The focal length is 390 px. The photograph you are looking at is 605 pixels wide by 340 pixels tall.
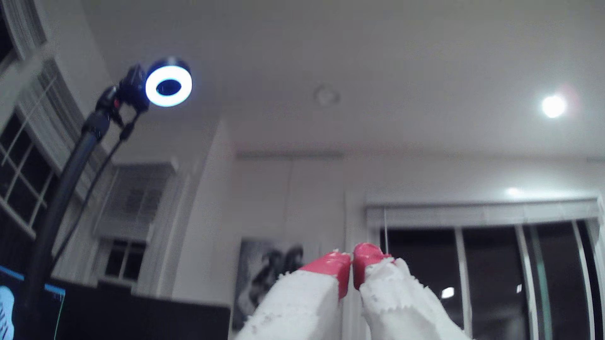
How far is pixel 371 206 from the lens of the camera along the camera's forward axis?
237.8 centimetres
